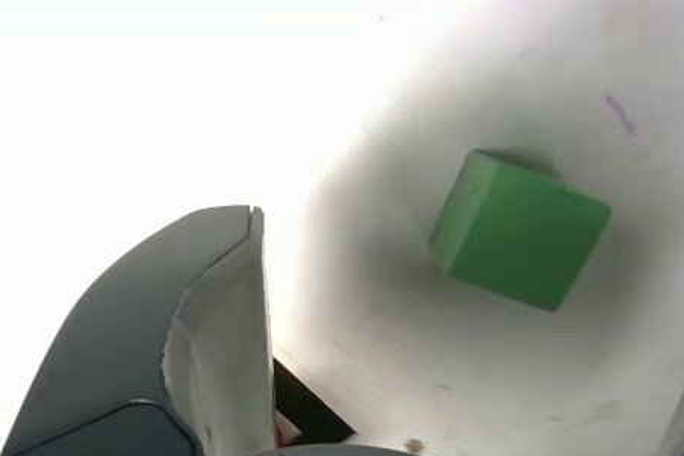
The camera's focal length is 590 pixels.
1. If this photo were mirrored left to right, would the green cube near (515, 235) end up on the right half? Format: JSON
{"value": "no"}
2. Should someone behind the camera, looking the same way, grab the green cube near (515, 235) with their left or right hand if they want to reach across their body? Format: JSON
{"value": "left"}
